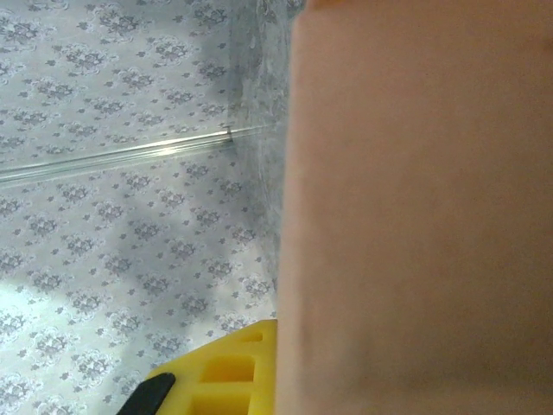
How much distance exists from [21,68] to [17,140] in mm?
190

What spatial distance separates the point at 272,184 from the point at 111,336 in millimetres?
430

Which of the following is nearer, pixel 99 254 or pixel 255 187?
pixel 255 187

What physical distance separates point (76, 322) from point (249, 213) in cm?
39.3

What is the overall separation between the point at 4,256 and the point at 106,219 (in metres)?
0.195

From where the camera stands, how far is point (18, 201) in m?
0.690

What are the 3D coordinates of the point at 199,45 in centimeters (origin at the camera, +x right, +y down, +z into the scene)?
(-12.8, -26.5, 54.8)

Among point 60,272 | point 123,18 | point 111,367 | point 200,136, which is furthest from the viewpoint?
point 200,136

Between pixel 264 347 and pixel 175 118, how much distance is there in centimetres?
69.9

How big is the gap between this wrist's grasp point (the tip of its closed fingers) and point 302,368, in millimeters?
37

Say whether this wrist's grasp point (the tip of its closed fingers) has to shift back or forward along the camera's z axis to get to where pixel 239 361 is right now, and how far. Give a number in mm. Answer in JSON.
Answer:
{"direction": "back", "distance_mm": 21}

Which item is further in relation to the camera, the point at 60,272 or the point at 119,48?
the point at 60,272

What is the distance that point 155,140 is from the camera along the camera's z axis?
752mm

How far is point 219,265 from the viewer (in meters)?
0.703

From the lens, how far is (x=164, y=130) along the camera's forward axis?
733 mm

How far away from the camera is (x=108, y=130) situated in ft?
2.234

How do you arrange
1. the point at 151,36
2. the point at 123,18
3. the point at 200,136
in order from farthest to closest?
the point at 200,136
the point at 151,36
the point at 123,18

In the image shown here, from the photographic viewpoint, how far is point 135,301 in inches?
25.76

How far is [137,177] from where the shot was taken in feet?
2.442

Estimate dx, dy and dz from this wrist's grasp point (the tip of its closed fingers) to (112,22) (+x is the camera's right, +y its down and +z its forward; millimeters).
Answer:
(-233, -297, 377)

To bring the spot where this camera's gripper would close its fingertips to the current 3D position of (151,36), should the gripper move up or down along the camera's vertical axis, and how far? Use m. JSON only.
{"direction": "up", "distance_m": 0.295}

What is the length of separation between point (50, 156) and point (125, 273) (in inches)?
11.66

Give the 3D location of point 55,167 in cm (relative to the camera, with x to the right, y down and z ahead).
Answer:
(-47.3, -8.6, 71.2)

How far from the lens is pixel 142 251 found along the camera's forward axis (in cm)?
69.0

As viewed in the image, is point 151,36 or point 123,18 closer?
point 123,18

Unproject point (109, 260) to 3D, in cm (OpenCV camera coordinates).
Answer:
(-33.8, 10.6, 67.4)

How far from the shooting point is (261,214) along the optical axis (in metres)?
0.634
